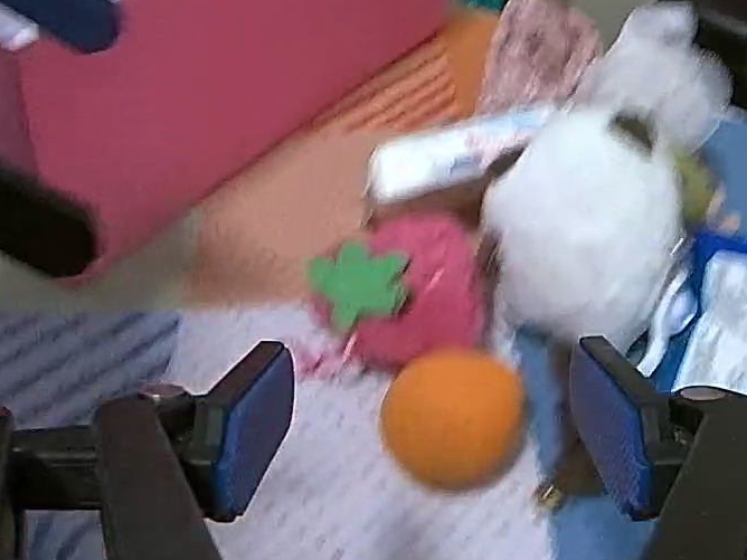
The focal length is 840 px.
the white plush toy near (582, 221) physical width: 7 centimetres
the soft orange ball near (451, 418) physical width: 4 centimetres
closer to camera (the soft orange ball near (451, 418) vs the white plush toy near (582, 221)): The soft orange ball
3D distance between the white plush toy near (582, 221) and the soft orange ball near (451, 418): 8 centimetres
